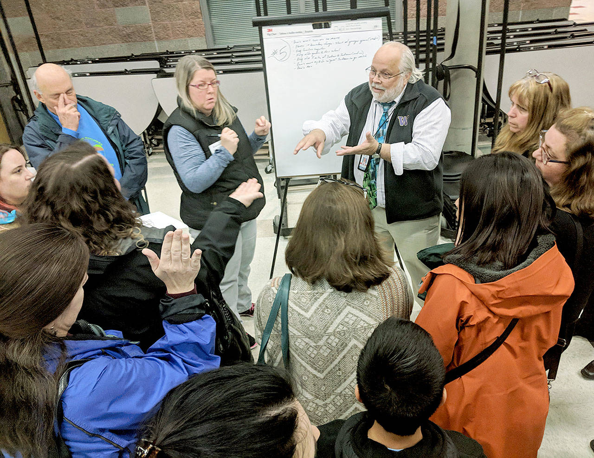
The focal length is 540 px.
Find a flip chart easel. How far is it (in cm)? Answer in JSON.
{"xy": [311, 81], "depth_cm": 355.6}
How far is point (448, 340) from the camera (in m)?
1.874
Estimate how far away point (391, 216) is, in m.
2.912
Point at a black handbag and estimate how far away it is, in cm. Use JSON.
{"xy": [228, 332], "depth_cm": 205.6}
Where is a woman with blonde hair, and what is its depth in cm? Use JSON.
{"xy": [214, 163], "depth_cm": 283.4}
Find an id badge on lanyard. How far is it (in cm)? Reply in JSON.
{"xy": [366, 157], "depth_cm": 294.0}
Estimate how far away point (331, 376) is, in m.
2.000
